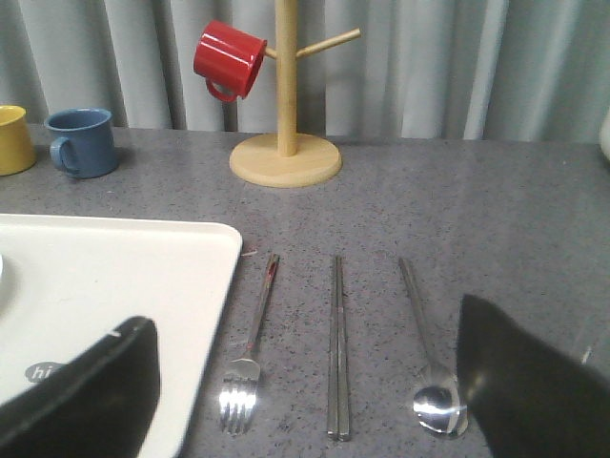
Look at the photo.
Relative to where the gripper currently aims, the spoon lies 3 in right and 6 in down.
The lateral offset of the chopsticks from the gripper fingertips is 1 in right.
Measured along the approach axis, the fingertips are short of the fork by 9 in.
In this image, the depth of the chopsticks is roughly 14 in.
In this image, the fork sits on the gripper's left.
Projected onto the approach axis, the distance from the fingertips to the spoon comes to 6 in.
